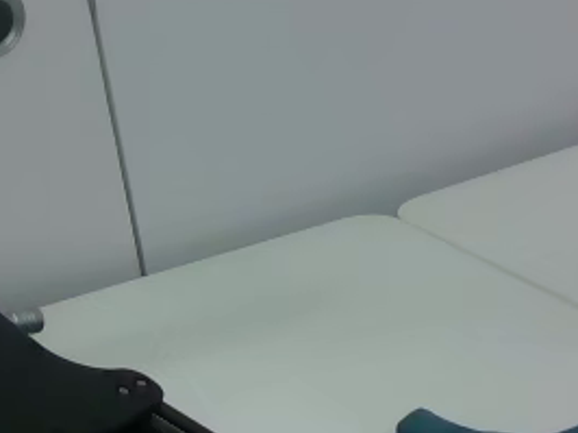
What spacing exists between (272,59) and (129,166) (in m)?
0.12

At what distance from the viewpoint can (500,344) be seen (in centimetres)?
70.9

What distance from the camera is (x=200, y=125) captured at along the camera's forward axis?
88.5 centimetres

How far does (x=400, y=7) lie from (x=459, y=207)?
14.3cm

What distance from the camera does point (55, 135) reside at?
0.84 m

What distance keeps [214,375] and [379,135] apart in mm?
287

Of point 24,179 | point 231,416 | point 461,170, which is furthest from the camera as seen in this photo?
point 461,170

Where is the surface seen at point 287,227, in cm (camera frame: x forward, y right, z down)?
(93.6, -0.1, 0.8)

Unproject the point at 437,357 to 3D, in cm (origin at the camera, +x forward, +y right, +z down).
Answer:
(70.2, 7.8, 7.5)

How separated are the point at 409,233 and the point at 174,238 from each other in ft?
0.52

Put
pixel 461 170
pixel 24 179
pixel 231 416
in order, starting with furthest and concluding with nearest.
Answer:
pixel 461 170 > pixel 24 179 > pixel 231 416

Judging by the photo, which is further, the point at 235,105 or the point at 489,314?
the point at 235,105

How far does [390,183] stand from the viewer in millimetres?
963

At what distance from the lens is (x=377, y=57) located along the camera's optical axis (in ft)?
3.04

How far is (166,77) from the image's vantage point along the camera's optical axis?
86.4 cm

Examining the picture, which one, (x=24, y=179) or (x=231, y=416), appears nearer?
(x=231, y=416)

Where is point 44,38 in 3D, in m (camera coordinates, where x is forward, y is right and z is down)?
(0.821, -0.153, -0.112)

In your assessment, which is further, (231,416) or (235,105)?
(235,105)

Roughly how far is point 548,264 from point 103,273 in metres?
0.29

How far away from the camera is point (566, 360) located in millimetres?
683

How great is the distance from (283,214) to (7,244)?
19.8 centimetres

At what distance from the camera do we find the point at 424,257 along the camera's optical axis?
835 mm

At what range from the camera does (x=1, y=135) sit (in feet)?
2.72
